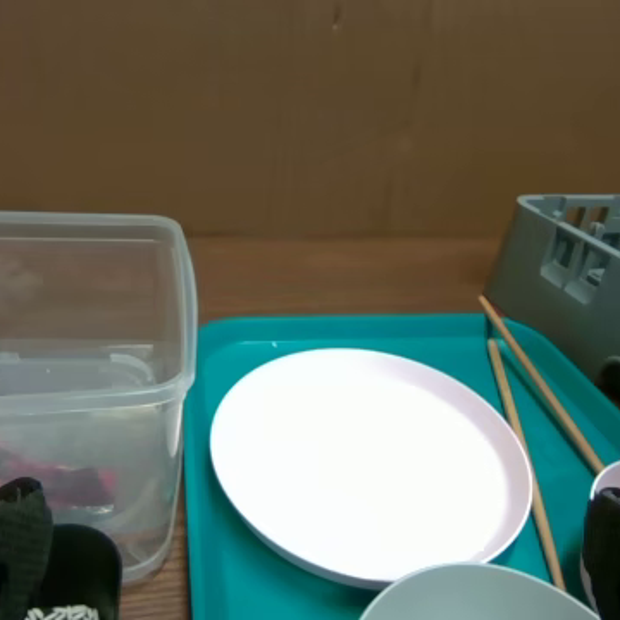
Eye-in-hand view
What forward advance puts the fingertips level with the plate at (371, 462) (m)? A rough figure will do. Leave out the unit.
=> 0.19
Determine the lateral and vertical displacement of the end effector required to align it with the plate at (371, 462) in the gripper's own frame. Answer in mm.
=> 31 to the right, 157 down
